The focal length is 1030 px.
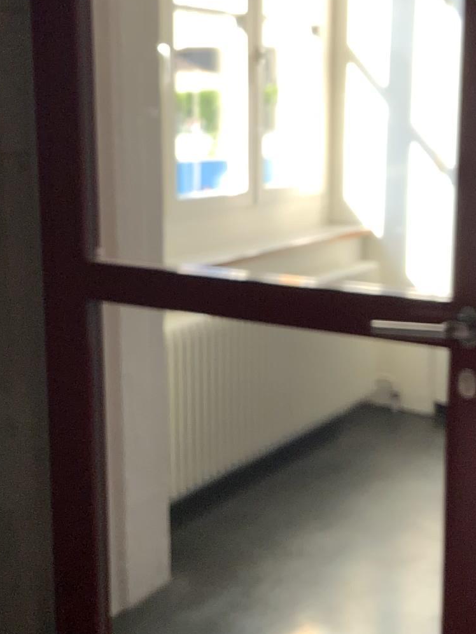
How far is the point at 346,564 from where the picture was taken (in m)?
3.30

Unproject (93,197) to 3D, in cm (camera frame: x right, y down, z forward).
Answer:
(-32, -27, 231)

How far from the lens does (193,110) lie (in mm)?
4014

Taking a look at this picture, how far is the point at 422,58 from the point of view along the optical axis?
4.55 m

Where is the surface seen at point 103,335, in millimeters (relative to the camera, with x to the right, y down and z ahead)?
(-350, 48, 2679)

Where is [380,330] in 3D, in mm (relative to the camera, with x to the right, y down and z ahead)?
(261, 25, 1899)

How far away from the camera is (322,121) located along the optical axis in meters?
4.86

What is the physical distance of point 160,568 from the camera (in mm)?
3161

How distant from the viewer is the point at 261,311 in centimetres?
202

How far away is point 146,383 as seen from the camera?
293 cm

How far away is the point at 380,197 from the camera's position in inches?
189

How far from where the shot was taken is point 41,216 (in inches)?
90.9
